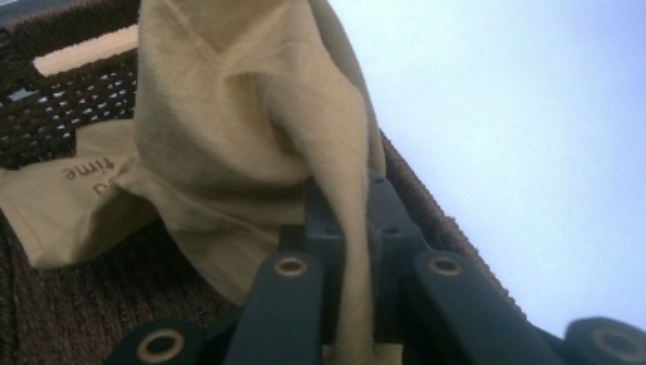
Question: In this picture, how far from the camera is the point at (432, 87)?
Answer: Its depth is about 39.1 cm.

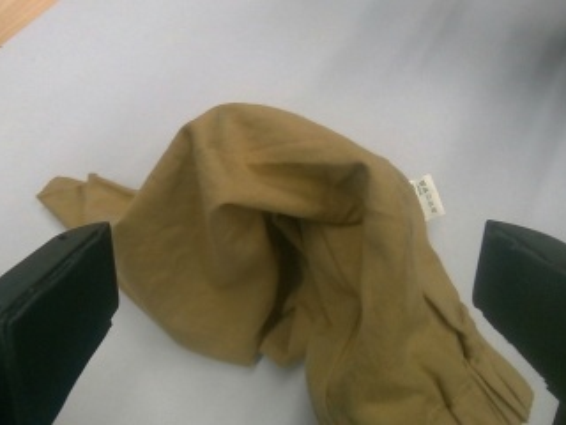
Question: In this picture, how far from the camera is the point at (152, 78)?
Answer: Its depth is about 31.9 cm.

